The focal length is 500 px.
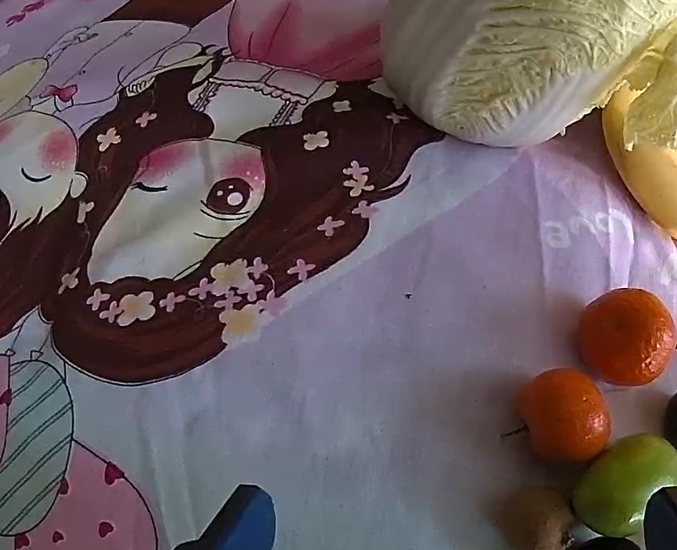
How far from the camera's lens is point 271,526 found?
0.357 ft

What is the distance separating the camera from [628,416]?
0.17m

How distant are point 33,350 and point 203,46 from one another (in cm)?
18.9

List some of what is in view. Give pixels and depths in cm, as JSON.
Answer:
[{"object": "small brown fruit", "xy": [537, 524], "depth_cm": 13.7}, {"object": "green fruit", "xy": [629, 484], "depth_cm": 12.9}]

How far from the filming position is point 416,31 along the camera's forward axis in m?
0.19

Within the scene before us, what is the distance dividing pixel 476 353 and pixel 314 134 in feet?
0.42

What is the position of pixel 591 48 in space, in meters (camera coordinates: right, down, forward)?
(0.085, -0.087, 0.151)

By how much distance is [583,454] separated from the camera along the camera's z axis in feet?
0.47

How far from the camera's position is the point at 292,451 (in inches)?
6.56

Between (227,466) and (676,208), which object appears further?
(676,208)

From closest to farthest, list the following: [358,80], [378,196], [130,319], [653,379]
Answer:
[653,379], [130,319], [378,196], [358,80]

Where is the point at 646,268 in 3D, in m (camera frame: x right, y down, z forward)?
(0.147, -0.008, 0.207)

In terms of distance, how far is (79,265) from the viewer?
205 millimetres

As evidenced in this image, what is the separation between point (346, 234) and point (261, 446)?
9.3cm

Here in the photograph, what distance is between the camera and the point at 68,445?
165mm

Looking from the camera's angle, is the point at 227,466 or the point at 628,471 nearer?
the point at 628,471

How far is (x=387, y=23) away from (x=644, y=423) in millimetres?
210

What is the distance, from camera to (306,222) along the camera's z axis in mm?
214
